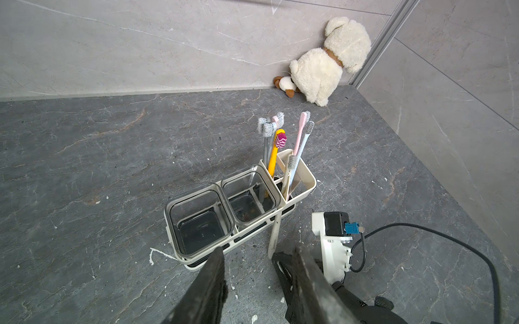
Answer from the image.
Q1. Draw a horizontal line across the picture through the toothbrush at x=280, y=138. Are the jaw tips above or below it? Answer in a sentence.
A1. In the picture, the jaw tips are below the toothbrush at x=280, y=138.

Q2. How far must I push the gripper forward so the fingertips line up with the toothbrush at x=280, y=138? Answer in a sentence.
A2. The axial distance from the jaws to the toothbrush at x=280, y=138 is 15.8 cm.

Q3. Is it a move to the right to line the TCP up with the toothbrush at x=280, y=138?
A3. Yes.

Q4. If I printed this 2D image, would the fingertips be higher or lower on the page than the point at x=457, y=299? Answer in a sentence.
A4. The fingertips are higher in the 2D image.

